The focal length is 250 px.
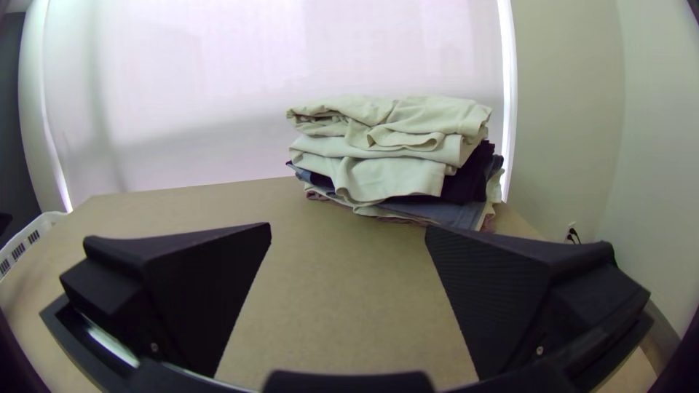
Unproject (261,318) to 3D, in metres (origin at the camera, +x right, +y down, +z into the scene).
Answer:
(-0.087, 0.150, 0.203)

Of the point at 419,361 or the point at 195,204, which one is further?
the point at 195,204

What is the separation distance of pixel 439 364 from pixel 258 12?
0.701 meters

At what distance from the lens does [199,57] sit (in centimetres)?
51.3

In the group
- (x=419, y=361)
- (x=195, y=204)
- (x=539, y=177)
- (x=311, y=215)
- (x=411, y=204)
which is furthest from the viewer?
(x=539, y=177)

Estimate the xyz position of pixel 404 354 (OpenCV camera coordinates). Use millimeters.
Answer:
(44, 154, 159)

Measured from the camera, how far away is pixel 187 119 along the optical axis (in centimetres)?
56.5

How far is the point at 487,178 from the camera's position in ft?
0.923

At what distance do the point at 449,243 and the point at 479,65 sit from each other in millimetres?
660

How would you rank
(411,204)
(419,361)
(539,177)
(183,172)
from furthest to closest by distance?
(183,172) → (539,177) → (411,204) → (419,361)

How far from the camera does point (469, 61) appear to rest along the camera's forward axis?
22.54 inches

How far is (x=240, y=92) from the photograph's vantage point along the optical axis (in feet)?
1.835

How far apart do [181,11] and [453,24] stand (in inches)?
28.56

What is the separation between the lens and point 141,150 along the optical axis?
1.883ft

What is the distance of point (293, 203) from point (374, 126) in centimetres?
21.1

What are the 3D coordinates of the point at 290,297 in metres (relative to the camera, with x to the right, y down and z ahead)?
(-0.062, 0.137, 0.233)

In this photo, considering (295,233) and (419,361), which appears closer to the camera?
(419,361)

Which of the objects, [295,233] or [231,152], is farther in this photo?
[231,152]

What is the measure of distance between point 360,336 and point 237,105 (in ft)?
1.873

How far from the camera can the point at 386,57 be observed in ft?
1.835

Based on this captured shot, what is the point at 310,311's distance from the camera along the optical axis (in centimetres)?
21.3

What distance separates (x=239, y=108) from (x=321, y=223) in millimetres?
385

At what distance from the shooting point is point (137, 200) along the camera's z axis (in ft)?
1.625
